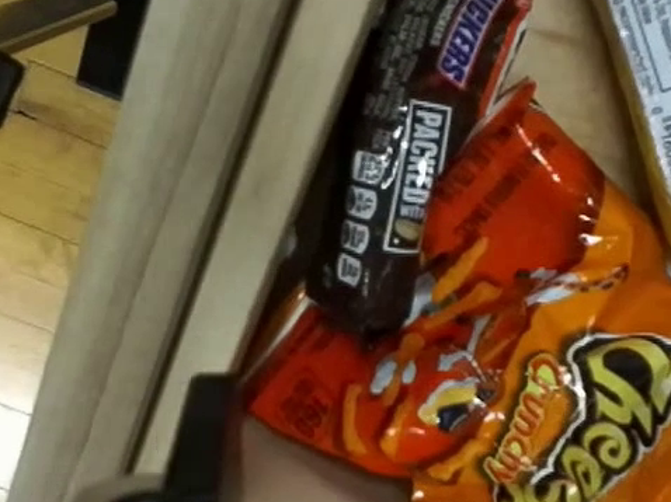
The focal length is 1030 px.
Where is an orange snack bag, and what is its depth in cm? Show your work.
Pixel: (573, 383)
Edge pixels: (413, 492), (660, 245)
Span in pixels = √((660 − 413)² + (492 − 245)²) = 349 px
Real span ≈ 9.0 cm
Depth = focal length × real span / span in pixels = 1030 × 9.0 / 349 = 26.6 cm
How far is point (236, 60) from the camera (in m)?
0.171
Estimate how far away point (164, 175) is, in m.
0.181
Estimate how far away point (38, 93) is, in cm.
110.0
